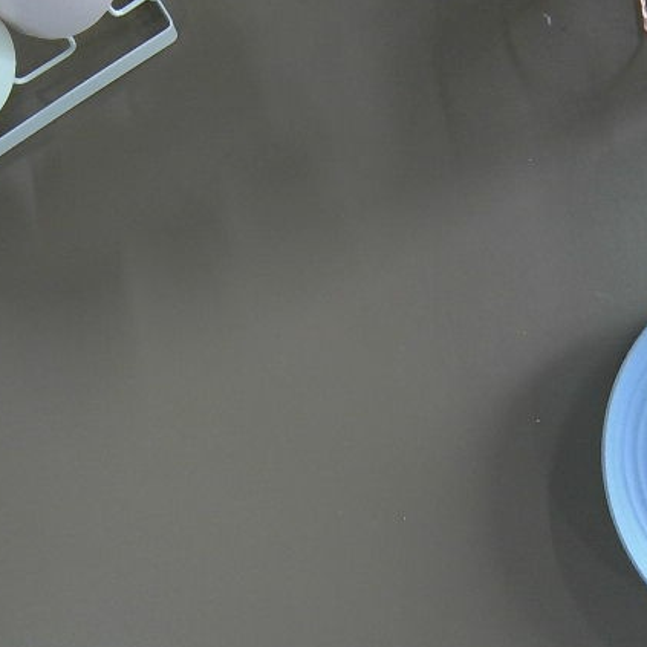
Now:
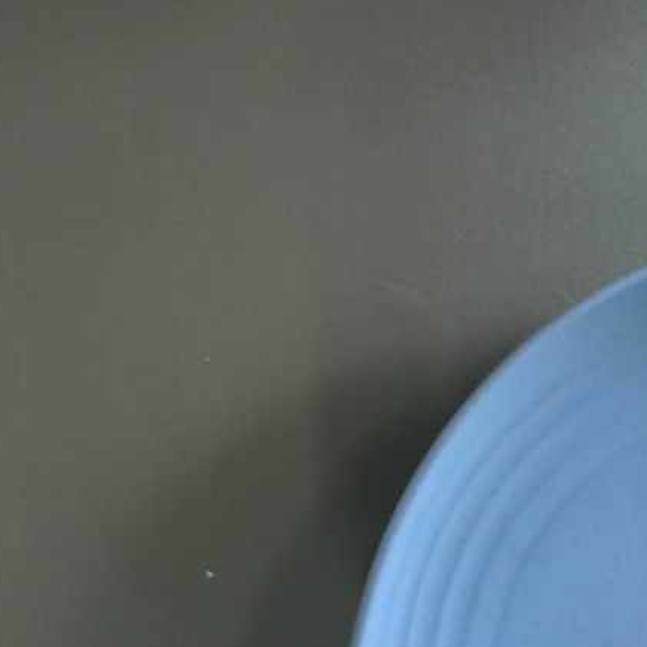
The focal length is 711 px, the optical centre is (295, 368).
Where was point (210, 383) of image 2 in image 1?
[525, 343]
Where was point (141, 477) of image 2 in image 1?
[502, 385]
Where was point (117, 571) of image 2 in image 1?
[498, 425]
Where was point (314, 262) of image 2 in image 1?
[561, 287]
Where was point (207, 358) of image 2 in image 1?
[522, 333]
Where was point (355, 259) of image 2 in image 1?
[579, 283]
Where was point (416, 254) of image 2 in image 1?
[606, 278]
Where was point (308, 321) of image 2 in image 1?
[563, 312]
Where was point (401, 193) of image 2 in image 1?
[595, 253]
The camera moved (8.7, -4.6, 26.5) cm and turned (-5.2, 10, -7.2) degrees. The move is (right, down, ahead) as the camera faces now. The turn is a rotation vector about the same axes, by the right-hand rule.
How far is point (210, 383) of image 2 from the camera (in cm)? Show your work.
Same point in image 1: (525, 343)
Lens distortion: small
Without the rotation = (525, 343) rotated by (5.2, -10, 7.2) degrees = (400, 301)
Shift in x = 400 - 210 = 190 px
Pixels from centre = 400 - 295 = 105 px
Depth = (focal length × move right - pixels from centre × move ahead) / shift = (711 × 8.7 - 105 × 26.5) / 190 = (6185.7 - 2782.5) / 190 = 3403.2 / 190 = 17.9 cm
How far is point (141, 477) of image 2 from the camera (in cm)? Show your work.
Same point in image 1: (502, 385)
Lens distortion: small
Without the rotation = (502, 385) rotated by (5.2, -10, 7.2) degrees = (373, 338)
Shift in x = 373 - 141 = 232 px
Pixels from centre = 373 - 295 = 78 px
Depth = (focal length × move right - pixels from centre × move ahead) / shift = (711 × 8.7 - 78 × 26.5) / 232 = (6185.7 - 2067) / 232 = 4118.7 / 232 = 17.8 cm
